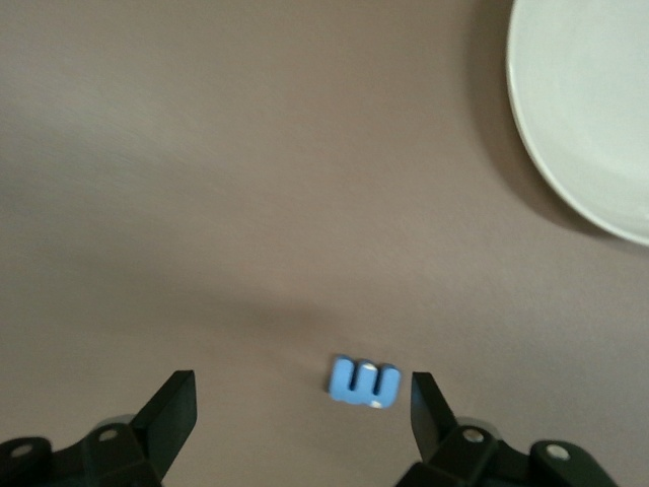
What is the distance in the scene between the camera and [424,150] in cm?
21.9

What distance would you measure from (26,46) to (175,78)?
3.09 inches

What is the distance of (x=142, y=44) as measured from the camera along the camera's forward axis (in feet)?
0.686

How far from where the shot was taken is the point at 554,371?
230 mm

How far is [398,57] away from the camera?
216 mm

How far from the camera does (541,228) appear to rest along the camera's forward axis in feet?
0.738

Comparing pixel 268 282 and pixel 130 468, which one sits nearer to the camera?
pixel 130 468

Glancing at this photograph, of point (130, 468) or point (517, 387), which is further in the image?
point (517, 387)

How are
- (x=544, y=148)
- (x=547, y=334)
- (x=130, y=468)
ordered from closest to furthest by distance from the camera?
(x=130, y=468)
(x=544, y=148)
(x=547, y=334)

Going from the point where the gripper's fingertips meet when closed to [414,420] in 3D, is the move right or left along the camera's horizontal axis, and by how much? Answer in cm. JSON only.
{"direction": "right", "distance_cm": 4.3}

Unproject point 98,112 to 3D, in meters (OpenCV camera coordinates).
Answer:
(-0.123, -0.073, 0.210)

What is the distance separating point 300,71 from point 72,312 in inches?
7.19

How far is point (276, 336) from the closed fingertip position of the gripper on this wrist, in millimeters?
61

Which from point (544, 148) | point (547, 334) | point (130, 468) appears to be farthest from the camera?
point (547, 334)

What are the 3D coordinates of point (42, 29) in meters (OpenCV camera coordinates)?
(-0.151, -0.115, 0.206)

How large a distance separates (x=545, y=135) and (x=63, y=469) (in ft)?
0.796

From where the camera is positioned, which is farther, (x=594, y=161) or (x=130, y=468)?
(x=594, y=161)

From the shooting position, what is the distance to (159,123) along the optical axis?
212 millimetres

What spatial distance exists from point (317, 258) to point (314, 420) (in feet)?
0.307

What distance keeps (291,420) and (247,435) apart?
0.026 meters

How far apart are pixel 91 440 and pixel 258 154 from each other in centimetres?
15.3

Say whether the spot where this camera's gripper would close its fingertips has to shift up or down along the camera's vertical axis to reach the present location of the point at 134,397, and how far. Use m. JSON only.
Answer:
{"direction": "down", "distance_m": 0.022}

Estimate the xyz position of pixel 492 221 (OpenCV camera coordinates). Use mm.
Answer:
(94, -15, 223)

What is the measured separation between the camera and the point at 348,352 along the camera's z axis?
224mm

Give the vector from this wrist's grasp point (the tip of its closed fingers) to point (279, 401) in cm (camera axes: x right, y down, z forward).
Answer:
(-1.7, 2.5, 5.9)

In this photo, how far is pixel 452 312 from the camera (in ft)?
0.739

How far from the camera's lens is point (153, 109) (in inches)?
8.31
